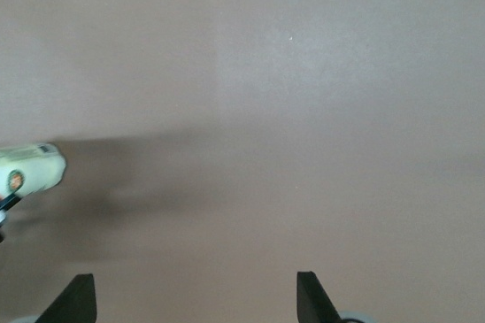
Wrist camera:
Query: How far must the arm move sideways so the gripper is aligned with the can at (3,171) (centimeters)? Positive means right.
Result: -24.2
Query: Along the approach axis only, how far from the fingertips to the can at (3,171) (centimeters)?
Result: 24.5
Query: Work out whether, in its camera frame, the gripper shifts up or down to point straight at the can at (3,171).
Result: up
